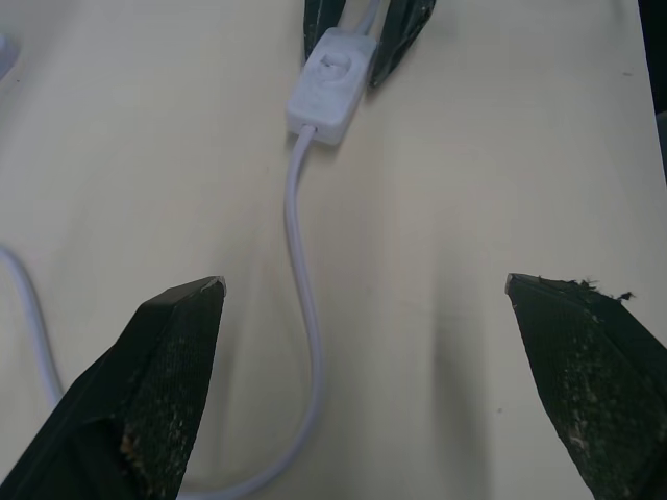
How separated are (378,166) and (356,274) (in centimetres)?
5.2

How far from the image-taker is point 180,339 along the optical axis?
75 millimetres

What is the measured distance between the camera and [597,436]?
0.227ft

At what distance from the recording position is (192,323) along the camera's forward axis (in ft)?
0.266

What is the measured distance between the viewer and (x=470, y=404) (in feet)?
0.461

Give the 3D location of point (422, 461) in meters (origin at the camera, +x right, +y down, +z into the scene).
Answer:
(0.029, 0.070, 0.135)

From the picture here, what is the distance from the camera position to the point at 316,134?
175mm

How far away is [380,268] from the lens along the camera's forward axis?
16.2 centimetres

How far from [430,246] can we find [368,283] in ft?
0.097

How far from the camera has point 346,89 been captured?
0.174m

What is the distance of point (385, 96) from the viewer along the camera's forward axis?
19.6 centimetres

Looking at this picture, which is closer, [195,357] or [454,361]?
[195,357]

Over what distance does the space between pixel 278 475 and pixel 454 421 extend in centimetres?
6.2

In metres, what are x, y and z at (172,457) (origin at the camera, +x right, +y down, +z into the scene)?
(-0.027, 0.035, 0.069)

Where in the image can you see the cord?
(309, 314)

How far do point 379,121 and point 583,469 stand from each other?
0.156m

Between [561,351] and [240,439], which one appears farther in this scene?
[240,439]

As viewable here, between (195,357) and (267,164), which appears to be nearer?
(195,357)
